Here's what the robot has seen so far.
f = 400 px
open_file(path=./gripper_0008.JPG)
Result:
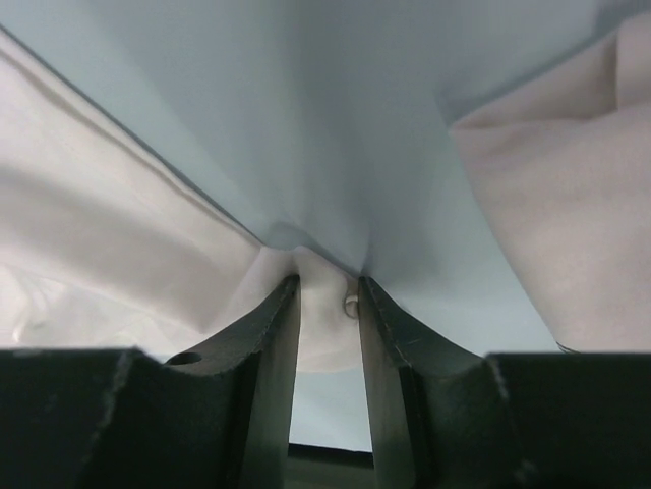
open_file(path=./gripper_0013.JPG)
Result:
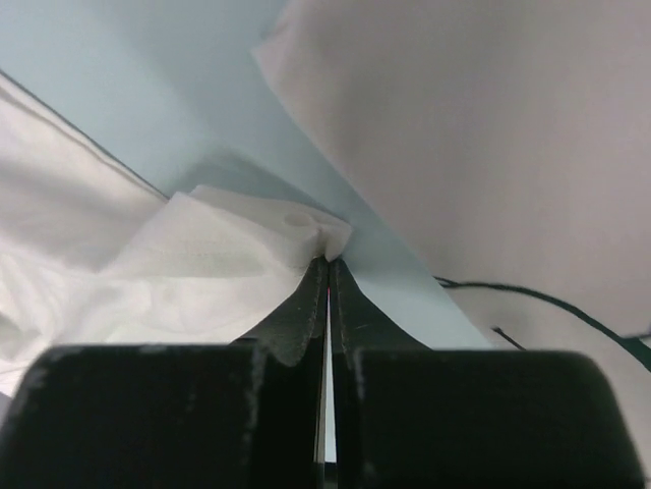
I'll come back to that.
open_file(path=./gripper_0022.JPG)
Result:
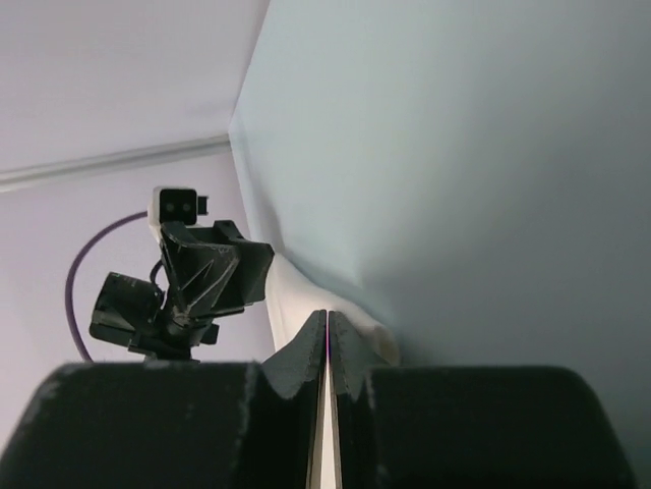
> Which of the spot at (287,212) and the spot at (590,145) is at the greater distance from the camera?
the spot at (287,212)
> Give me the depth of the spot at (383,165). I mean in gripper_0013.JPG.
0.101 meters
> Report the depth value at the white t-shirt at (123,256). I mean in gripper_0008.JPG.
0.178 meters
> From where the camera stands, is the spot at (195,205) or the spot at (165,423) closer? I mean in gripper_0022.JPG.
the spot at (165,423)
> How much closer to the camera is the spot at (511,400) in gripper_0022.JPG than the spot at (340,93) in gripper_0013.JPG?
0.056 meters
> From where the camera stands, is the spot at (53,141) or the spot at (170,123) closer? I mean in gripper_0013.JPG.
the spot at (170,123)
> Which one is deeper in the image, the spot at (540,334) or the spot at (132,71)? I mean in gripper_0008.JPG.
the spot at (540,334)
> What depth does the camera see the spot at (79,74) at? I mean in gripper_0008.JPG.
0.126 meters
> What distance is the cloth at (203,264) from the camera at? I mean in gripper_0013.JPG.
0.145 meters
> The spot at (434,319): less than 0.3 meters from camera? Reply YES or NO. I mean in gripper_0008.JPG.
YES
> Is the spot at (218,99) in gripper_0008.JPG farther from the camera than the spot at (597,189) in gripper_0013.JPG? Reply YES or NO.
YES
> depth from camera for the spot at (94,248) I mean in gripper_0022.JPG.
0.743 meters
